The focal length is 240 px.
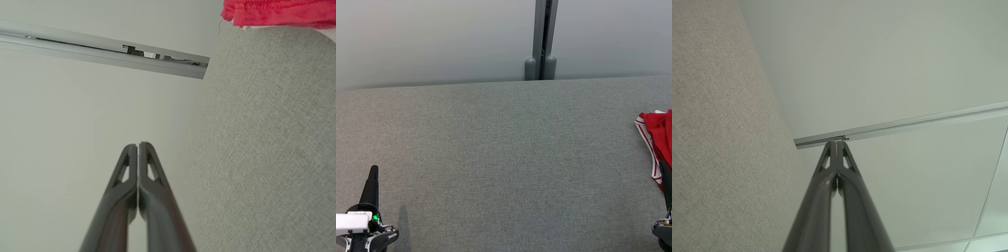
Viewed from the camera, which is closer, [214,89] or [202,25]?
[214,89]

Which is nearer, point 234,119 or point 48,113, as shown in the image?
point 234,119

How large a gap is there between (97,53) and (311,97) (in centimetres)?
48.4

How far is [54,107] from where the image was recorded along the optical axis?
1.989ft

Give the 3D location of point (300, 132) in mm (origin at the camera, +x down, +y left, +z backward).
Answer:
(4, -96, -189)

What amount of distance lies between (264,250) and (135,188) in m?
0.17

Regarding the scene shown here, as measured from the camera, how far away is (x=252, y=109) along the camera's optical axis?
248mm

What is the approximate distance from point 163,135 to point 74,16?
40.0 centimetres

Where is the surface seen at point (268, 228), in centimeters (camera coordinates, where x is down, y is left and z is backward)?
(8.2, -8.0, -20.9)

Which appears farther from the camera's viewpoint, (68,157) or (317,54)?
(68,157)

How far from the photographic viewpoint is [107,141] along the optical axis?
69.3cm

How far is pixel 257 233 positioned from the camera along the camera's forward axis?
0.22m

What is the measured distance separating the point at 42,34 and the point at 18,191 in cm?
52.7

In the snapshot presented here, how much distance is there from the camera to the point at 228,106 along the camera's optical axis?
0.961 ft

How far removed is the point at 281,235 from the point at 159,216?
0.16 metres

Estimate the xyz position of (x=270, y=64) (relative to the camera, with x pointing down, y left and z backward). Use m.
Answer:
(-0.057, -0.094, -0.230)

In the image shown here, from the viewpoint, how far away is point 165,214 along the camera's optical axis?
0.07m

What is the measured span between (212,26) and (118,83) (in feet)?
0.90

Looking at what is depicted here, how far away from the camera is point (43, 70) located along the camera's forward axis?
548 mm

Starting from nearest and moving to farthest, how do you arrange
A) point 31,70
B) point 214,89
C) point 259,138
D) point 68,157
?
point 259,138 < point 214,89 < point 31,70 < point 68,157

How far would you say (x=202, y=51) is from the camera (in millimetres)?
613

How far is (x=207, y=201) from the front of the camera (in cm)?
31.4

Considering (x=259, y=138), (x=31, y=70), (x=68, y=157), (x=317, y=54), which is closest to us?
(x=317, y=54)
